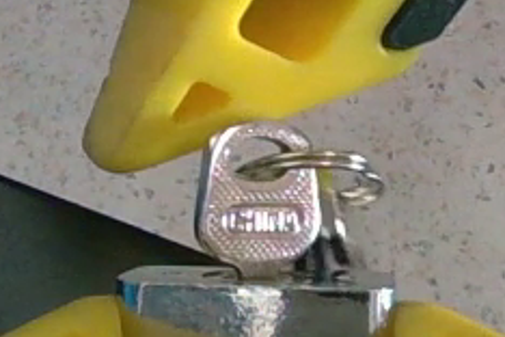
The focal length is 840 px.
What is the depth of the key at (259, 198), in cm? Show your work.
True span: about 1.4 cm
Edge pixels: (200, 191), (331, 208)
Span in pixels = sqrt((331 - 200)^2 + (208 - 191)^2) = 132 px
Distance from the camera = focal length * true span / span in pixels = 840 * 1.4 / 132 = 8.9 cm
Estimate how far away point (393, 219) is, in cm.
29.8
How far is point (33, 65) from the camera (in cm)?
33.7
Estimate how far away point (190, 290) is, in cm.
8.6
